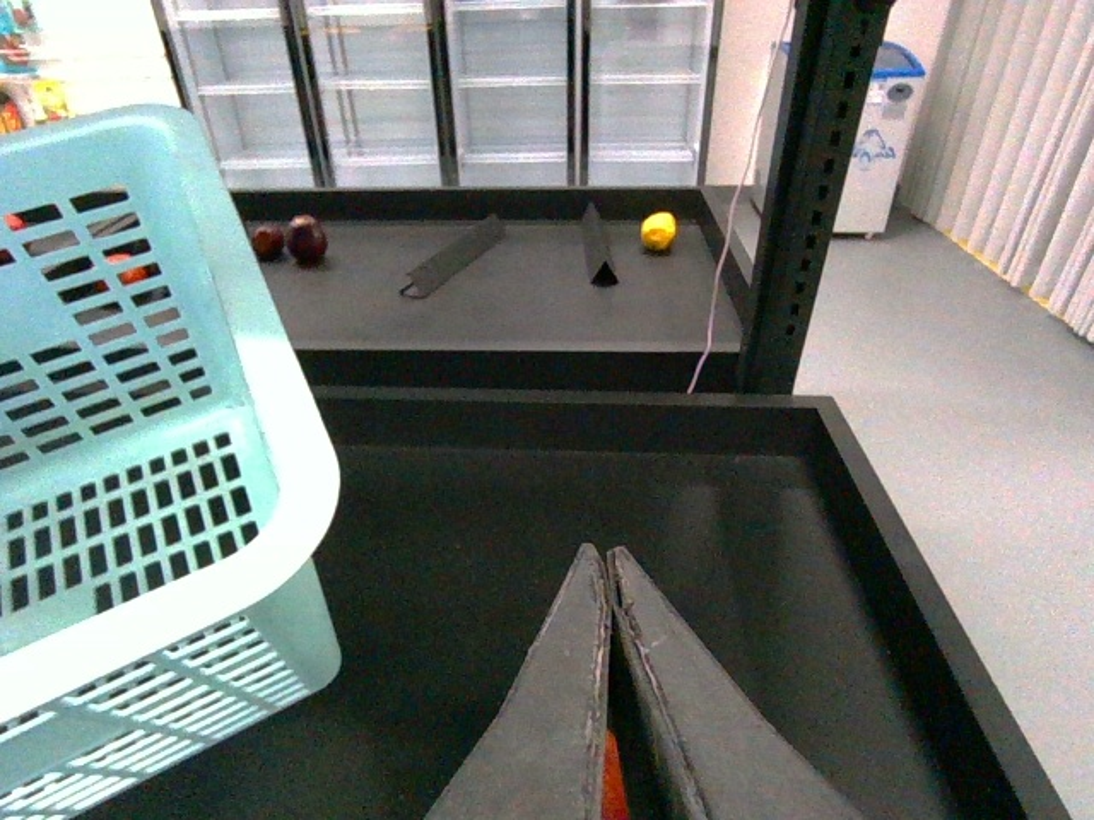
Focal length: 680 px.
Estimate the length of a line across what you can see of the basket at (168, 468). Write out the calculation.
Actual span ≈ 29.5 cm
Edges: (170, 108), (170, 762)
Span in pixels = 762 - 108 = 654 px
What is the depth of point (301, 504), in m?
0.187
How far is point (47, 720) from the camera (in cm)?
19.9
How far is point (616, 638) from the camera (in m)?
0.083
